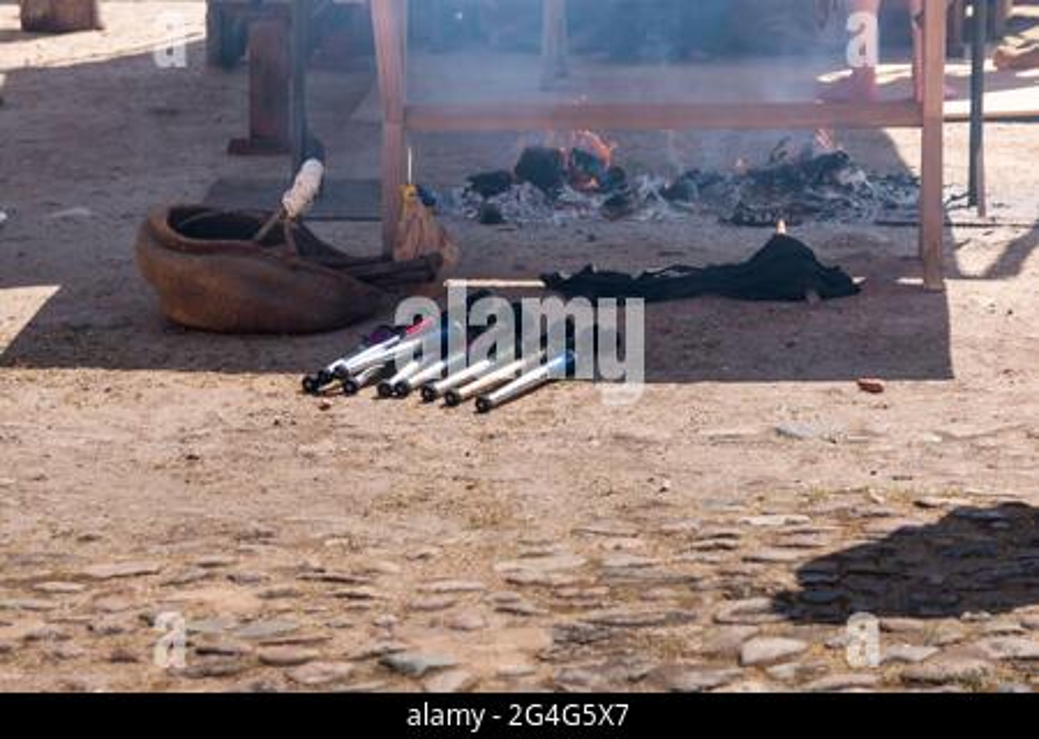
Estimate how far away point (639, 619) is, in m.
9.343
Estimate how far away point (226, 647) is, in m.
8.991
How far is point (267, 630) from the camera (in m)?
9.191
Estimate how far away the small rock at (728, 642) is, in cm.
908.2
